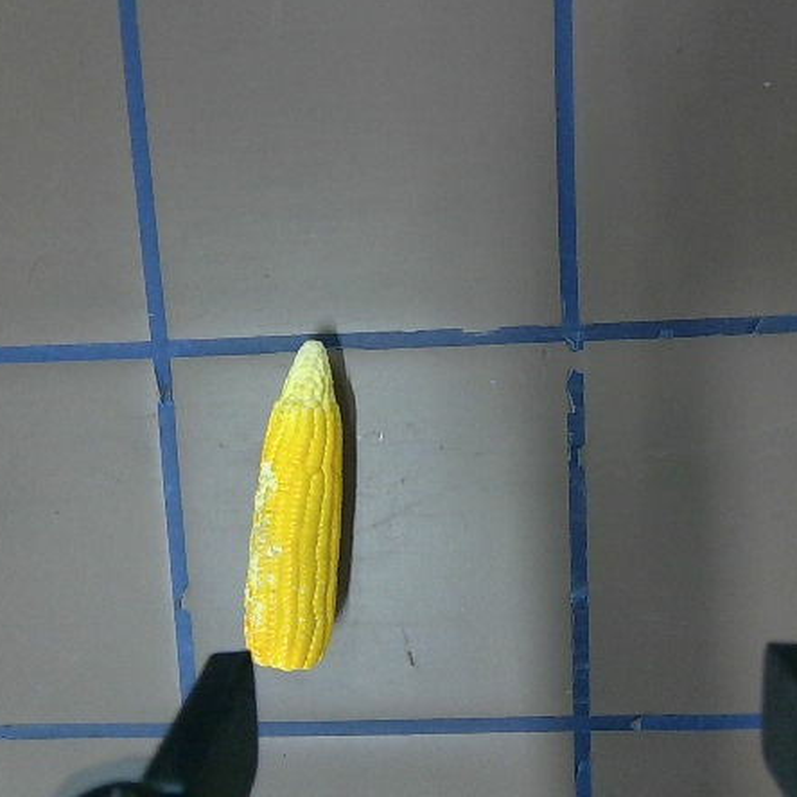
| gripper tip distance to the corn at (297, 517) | 30.2 cm |
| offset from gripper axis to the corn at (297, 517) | 9.0 cm to the left / 5.5 cm down |
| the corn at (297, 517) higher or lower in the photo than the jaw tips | higher |
